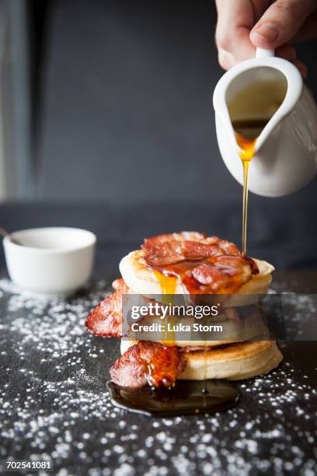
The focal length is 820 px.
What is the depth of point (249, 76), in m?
0.52
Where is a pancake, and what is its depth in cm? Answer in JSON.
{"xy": [228, 360], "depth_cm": 49.7}
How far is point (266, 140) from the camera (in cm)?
48.9
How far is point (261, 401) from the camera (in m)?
0.48
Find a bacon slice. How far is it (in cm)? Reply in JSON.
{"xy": [184, 248], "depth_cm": 53.3}
